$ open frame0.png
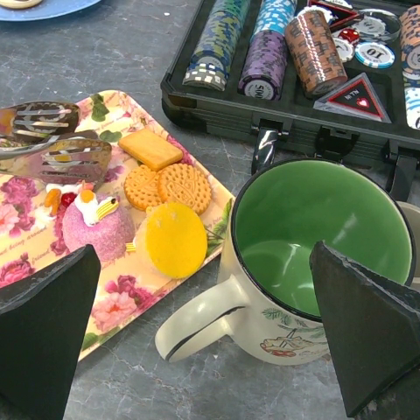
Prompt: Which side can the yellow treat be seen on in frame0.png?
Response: Left

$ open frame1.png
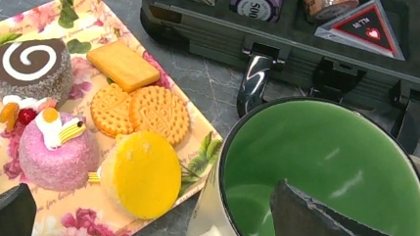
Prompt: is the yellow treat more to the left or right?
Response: Left

